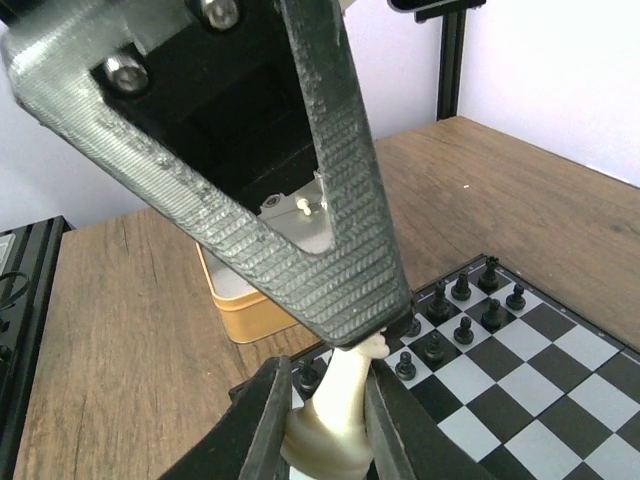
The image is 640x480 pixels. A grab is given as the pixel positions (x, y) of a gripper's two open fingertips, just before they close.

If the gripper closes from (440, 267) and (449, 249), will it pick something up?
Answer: No

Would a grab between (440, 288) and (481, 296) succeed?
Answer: Yes

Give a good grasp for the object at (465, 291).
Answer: [[437, 280], [483, 302]]

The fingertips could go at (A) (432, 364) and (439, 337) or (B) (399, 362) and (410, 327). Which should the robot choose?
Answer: A

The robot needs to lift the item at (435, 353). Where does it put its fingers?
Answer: [[427, 376], [440, 327]]

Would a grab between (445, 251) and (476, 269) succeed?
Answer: No

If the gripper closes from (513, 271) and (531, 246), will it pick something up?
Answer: No

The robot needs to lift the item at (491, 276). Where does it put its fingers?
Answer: [[469, 274], [508, 282]]

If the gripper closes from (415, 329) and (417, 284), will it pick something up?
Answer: No

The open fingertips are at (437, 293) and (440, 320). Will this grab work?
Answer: Yes

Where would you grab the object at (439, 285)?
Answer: [[424, 324], [454, 290]]

